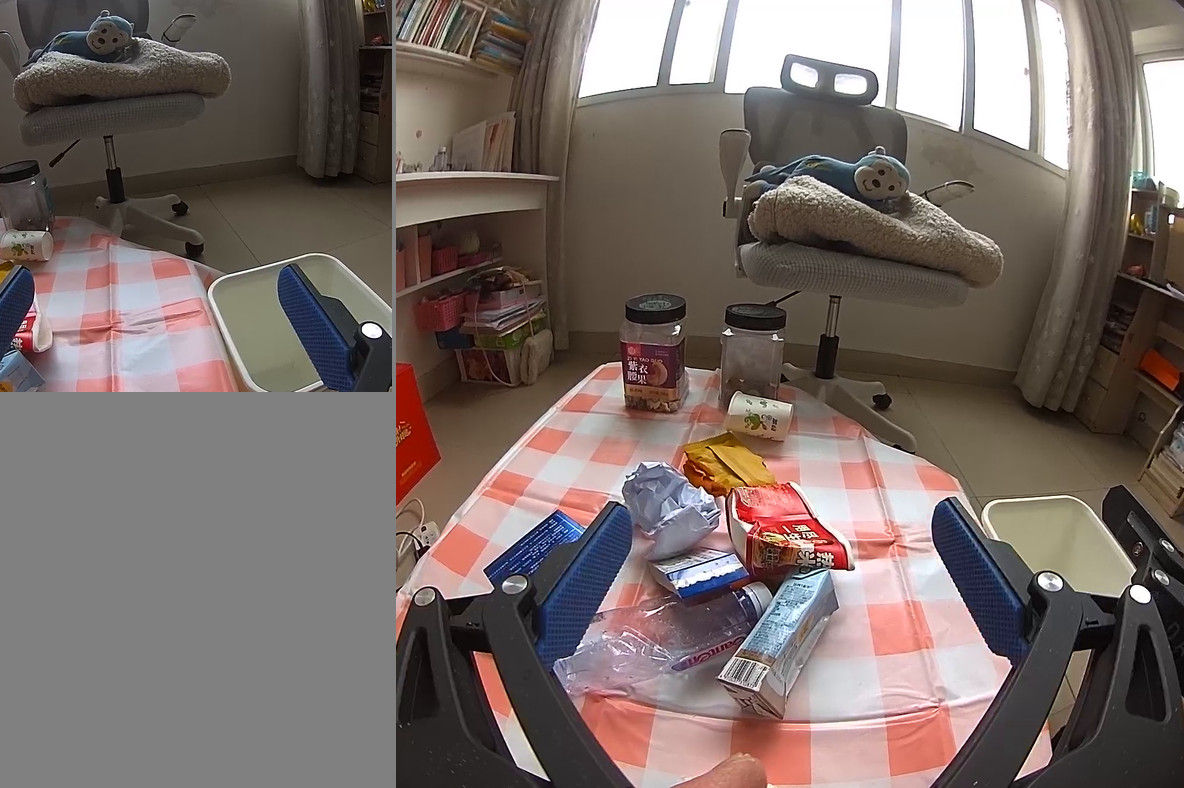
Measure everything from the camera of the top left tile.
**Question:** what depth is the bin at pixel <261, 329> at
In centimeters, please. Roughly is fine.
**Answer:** 48 cm

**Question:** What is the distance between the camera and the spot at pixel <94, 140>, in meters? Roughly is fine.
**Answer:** 1.36 m

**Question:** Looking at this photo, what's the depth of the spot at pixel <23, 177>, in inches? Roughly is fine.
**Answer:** 20 in

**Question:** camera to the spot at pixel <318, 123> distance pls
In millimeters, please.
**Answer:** 1323 mm

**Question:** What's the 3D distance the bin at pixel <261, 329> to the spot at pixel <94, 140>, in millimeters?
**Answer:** 1171 mm

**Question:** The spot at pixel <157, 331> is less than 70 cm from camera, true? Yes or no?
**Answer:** yes

